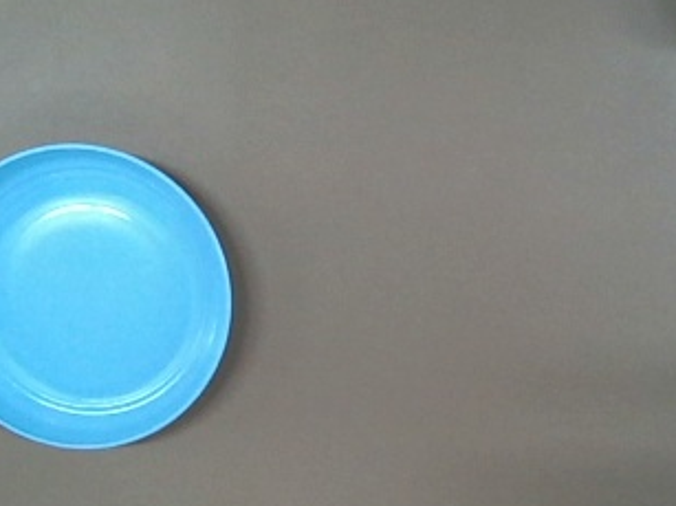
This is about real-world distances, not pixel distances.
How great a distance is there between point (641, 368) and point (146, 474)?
345mm

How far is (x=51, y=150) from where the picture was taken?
54.3cm

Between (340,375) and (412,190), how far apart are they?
5.22 inches

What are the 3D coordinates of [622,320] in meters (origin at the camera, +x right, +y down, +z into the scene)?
(0.190, 0.045, 0.563)

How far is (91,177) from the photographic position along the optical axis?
1.829 feet

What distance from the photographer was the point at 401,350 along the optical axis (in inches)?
22.41

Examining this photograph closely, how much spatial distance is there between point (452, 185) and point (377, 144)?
56 millimetres

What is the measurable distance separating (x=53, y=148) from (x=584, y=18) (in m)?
0.347

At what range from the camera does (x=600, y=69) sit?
0.550 meters

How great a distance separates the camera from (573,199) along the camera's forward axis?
21.94 inches

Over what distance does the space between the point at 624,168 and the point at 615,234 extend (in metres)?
0.043

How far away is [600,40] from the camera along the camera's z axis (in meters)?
0.549

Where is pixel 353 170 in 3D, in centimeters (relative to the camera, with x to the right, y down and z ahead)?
(1.0, -5.3, 56.0)

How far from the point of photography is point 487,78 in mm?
553

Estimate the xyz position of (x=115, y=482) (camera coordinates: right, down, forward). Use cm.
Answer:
(-15.3, 15.9, 58.3)

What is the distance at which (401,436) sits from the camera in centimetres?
57.4

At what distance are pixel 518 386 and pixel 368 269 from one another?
128 millimetres

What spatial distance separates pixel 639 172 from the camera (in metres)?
0.555
